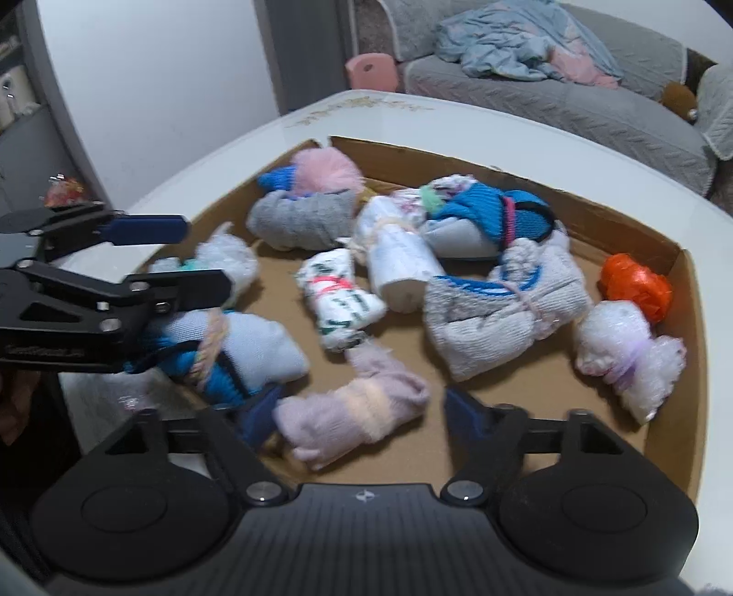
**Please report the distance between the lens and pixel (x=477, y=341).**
The estimated depth of pixel (x=477, y=341) from the camera is 5.9 in.

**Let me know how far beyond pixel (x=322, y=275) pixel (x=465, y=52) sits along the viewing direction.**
From the viewpoint, pixel (x=465, y=52) is farther than pixel (x=322, y=275) by approximately 28.9 in.

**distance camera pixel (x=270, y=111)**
The estimated depth of pixel (x=270, y=111) from the camera is 51.8 in.

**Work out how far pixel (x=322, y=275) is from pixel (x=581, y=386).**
The actual distance between pixel (x=322, y=275) and pixel (x=581, y=386) is close to 6.6 in.

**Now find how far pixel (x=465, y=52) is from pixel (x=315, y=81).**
The vector from pixel (x=315, y=81) to pixel (x=465, y=52) has a length of 50.5 in.

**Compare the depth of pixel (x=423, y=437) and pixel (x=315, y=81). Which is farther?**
Given pixel (x=423, y=437) and pixel (x=315, y=81), the farther one from the lens is pixel (x=315, y=81).

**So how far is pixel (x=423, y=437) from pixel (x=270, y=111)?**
Straight-line distance, pixel (x=423, y=437) to pixel (x=270, y=111): 62.1 in.

